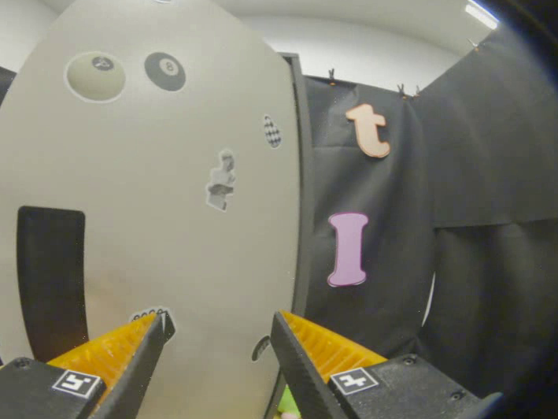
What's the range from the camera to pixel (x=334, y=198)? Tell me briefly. About 107.7 cm from the camera.
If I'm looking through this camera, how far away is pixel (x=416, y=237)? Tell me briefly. Estimated at 107.7 cm.
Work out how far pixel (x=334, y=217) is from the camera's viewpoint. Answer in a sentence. I'd say 106.2 cm.
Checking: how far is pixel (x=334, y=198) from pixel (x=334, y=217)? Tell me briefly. 9.0 cm
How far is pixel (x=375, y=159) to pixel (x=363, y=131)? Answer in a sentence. My estimate is 15.5 cm.
